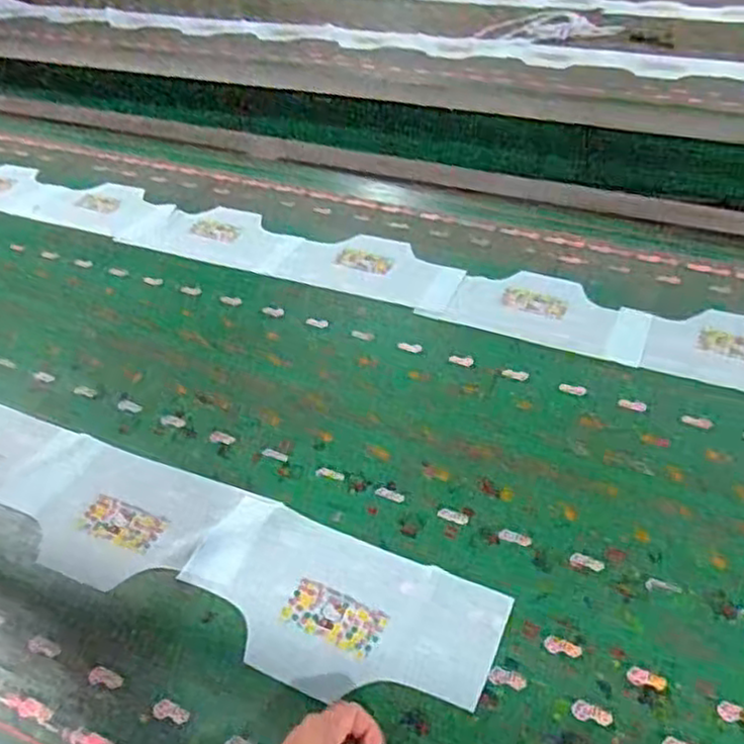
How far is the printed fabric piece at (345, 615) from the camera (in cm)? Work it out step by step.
Edges: (188, 558), (487, 678)
Physical span: about 32.7 cm
Apparent span = sqrt((487 - 188)^2 + (678 - 558)^2) = 322 px
Focal length: about 720 px
Depth = focal length * physical span / apparent span = 720 * 32.7 / 322 = 73.1 cm
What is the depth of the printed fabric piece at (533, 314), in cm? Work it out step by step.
Edges: (415, 309), (640, 365)
Physical span: about 34.8 cm
Apparent span = sqrt((640 - 415)^2 + (365 - 309)^2) = 232 px
Depth = focal length * physical span / apparent span = 720 * 34.8 / 232 = 108.0 cm
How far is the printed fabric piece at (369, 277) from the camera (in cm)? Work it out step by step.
Edges: (290, 251), (457, 287)
Physical span: about 28.2 cm
Apparent span = sqrt((457 - 290)^2 + (287 - 251)^2) = 171 px
Depth = focal length * physical span / apparent span = 720 * 28.2 / 171 = 118.7 cm
